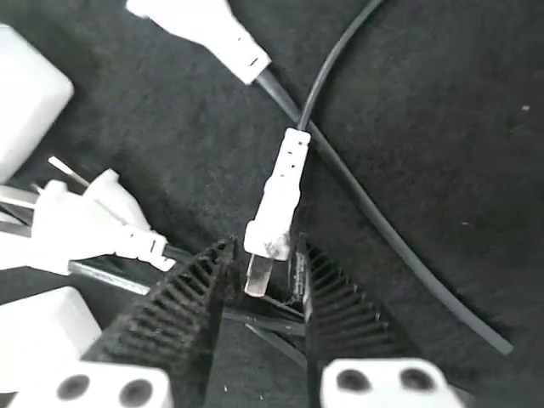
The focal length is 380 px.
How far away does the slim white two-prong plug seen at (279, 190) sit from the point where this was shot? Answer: 11.5 centimeters
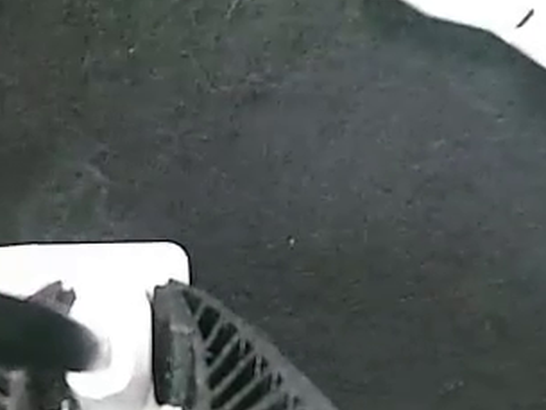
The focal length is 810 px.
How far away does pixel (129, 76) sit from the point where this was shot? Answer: 12.9 centimeters
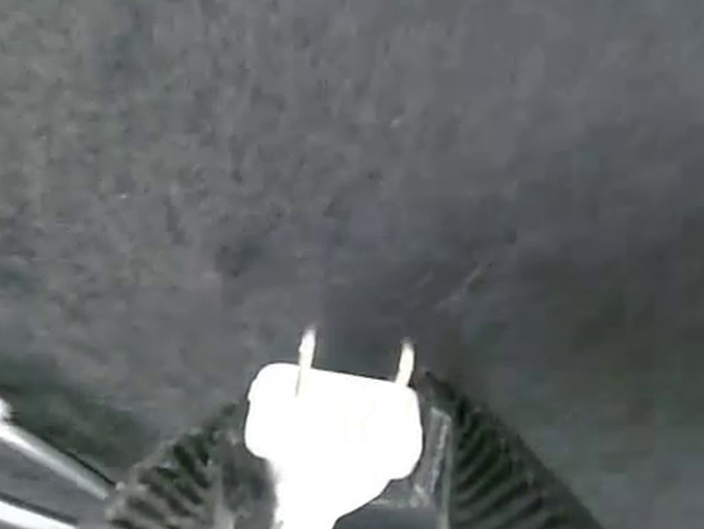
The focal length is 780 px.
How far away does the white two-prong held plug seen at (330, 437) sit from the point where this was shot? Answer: 11.8 centimeters
